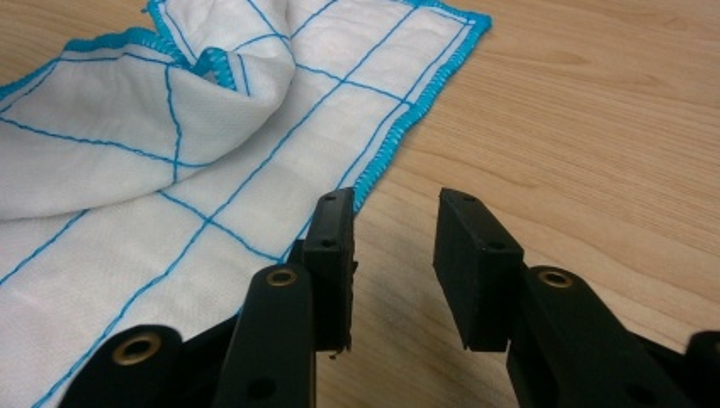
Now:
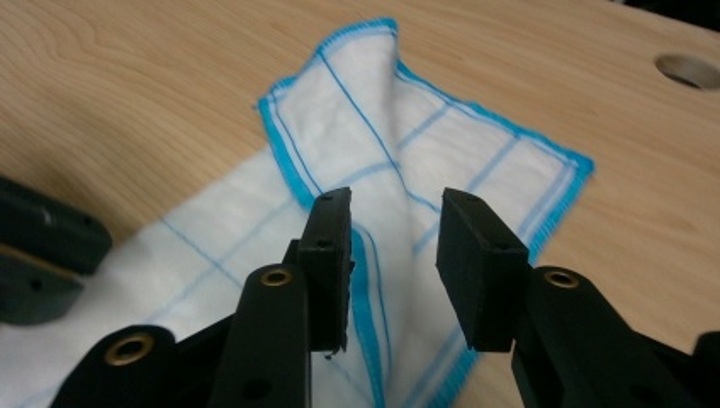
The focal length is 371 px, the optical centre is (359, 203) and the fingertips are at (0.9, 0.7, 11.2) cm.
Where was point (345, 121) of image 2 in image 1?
[225, 1]
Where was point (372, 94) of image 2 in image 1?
out of view
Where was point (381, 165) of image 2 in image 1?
[263, 36]
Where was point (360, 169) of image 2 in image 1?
[243, 43]
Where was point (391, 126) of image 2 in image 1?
[283, 10]
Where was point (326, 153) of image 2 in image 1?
[209, 34]
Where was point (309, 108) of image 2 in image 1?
out of view
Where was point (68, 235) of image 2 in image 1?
out of view
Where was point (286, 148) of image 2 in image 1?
[173, 40]
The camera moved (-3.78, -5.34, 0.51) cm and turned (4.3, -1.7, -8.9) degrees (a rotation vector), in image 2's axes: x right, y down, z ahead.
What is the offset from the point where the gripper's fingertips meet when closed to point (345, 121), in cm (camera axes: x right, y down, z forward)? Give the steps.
In image 1: (225, 1)
Lens distortion: small
With the camera's turn undone = (225, 1) rotated by (-4.3, 1.7, 8.9) degrees = (271, 21)
Parallax in y = 21 − 121 = -100 px
Pixels from centre = 21 − 203 = -182 px
Depth = (focal length × move down − pixels from centre × move ahead) / parallax = (371 × (-5.34) − (-182) × 0.51) / (-100) = (-1981.14 − (-92.82)) / (-100) = -1888.32 / (-100) = 18.9 cm
Right of the camera = (x − centre x) × depth / focal length = (345 − 359) × 18.9 / 371 = -0.7 cm
Down from the camera = (y − centre y) × depth / focal length = (121 − 203) × 18.9 / 371 = -4.2 cm
Offset = (right, down, depth) − fingertips = (-0.7, -4.2, 18.9) − (0.9, 0.7, 11.2) = (-1.6, -4.9, 7.7) cm
Would the fingertips close on that exact spot? no
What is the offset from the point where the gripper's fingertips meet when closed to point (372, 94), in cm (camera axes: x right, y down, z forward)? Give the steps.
In image 1: out of view, so can't triangulate
Estimated depth ≈ 19.3 cm
Right of the camera = (x − centre x) × depth / focal length = (372 − 359) × 19.3 / 371 = 0.7 cm
Down from the camera = (y − centre y) × depth / focal length = (94 − 203) × 19.3 / 371 = -5.7 cm
Offset = (right, down, depth) − fingertips = (0.7, -5.7, 19.3) − (0.9, 0.7, 11.2) = (-0.2, -6.4, 8.1) cm
Would the fingertips close on that exact spot? no
